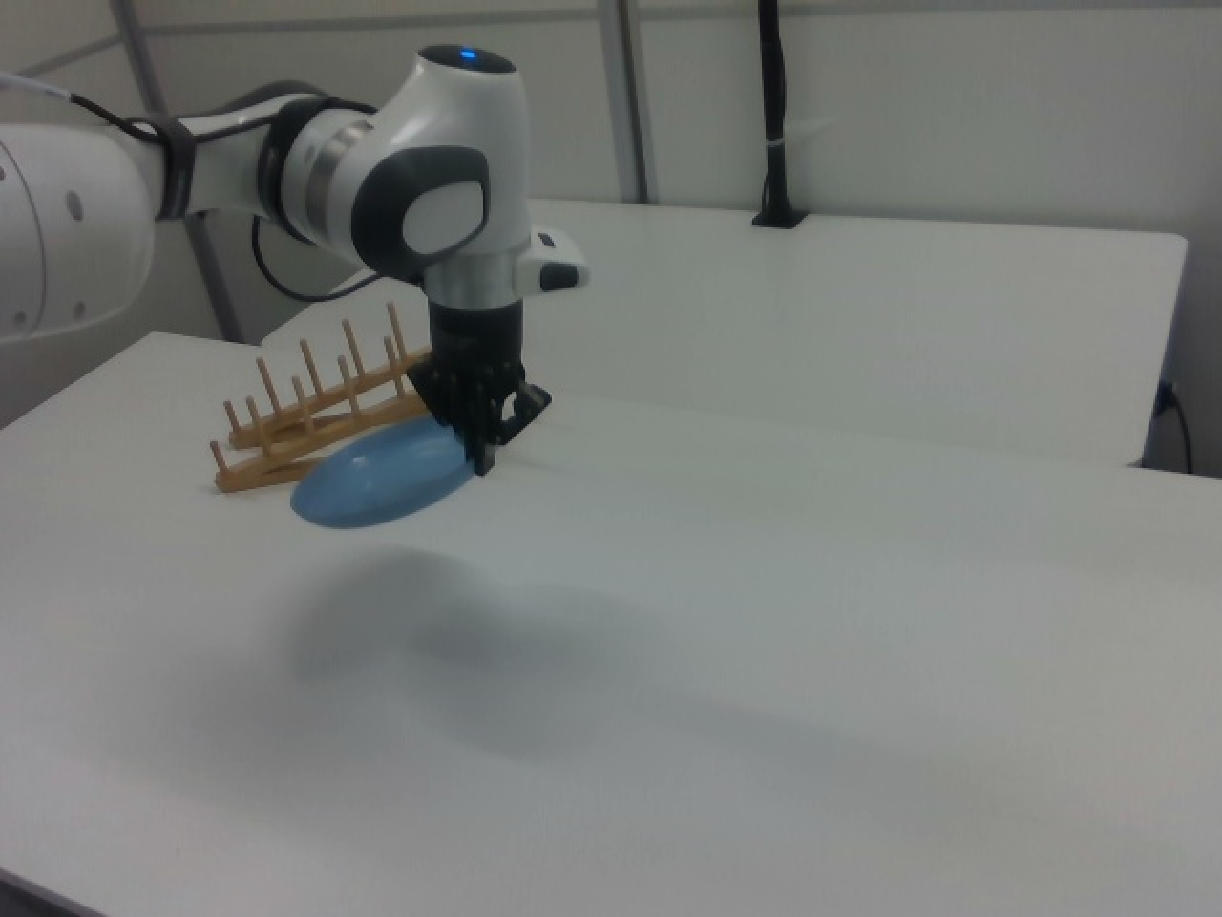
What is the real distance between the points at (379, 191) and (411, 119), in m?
0.060
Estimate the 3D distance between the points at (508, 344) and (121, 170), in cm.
36.1
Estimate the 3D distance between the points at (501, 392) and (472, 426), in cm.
6.1
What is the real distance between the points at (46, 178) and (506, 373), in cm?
41.6
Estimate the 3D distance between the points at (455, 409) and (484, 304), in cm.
12.6
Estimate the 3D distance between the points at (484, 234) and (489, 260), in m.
0.021
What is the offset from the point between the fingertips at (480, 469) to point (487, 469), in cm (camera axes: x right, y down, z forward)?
0.8, 0.0, -1.4
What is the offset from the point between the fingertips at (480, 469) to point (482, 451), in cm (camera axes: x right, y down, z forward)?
0.4, -1.5, -2.5
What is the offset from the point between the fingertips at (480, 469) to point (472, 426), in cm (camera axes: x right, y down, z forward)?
-0.3, -3.6, -2.8
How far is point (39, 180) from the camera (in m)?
0.571
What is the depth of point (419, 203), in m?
0.758
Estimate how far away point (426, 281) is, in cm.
88.1
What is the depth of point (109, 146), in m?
0.618
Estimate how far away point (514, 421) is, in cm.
95.6
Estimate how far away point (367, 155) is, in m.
0.750
